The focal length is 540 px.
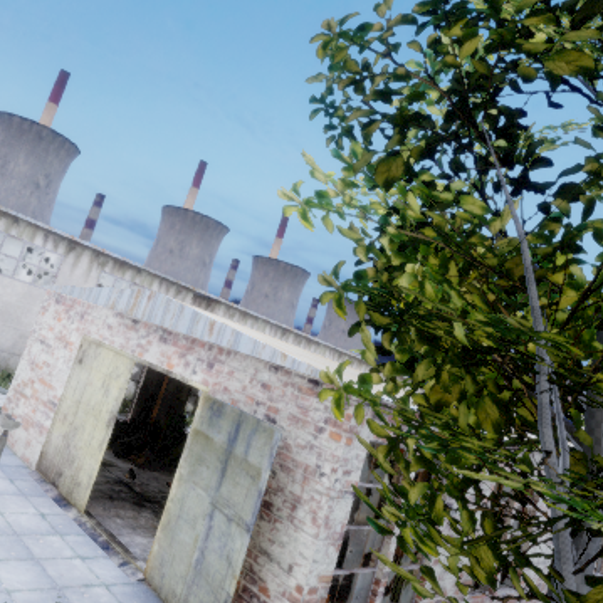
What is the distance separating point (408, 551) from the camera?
3265 mm

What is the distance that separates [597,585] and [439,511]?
834 mm

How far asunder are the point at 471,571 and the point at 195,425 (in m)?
8.42

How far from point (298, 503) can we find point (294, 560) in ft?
2.83

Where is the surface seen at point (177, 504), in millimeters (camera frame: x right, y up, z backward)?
(-2580, -4076, -10910)

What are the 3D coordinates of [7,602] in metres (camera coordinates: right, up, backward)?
(-4.80, -4.87, -8.43)

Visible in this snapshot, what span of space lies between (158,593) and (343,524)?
3984 millimetres

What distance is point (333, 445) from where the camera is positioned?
9.44m

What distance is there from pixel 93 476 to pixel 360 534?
38.3 ft

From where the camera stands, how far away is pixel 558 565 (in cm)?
388

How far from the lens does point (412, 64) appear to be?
510cm

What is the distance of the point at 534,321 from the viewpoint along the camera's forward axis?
3035 millimetres

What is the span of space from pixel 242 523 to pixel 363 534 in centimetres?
1324

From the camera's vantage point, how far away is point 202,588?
967cm

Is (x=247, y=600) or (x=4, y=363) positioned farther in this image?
(x=4, y=363)

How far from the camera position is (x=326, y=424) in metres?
9.62

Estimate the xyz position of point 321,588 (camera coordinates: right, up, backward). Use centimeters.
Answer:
(23, -470, -942)

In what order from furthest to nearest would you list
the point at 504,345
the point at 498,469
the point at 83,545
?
1. the point at 83,545
2. the point at 498,469
3. the point at 504,345

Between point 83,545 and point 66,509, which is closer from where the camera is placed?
point 83,545

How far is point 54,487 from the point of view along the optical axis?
45.1 feet

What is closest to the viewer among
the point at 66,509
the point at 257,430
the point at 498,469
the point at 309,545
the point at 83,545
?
the point at 498,469

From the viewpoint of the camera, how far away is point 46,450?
1448 centimetres

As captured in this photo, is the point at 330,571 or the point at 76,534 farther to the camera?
the point at 76,534
